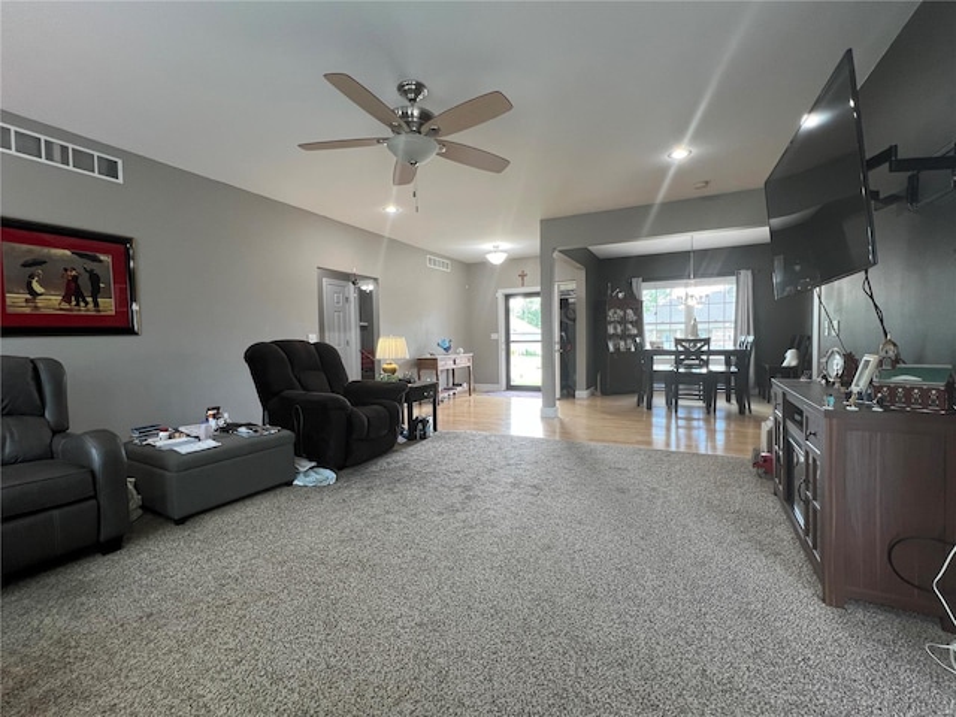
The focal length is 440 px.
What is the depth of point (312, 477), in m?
3.246
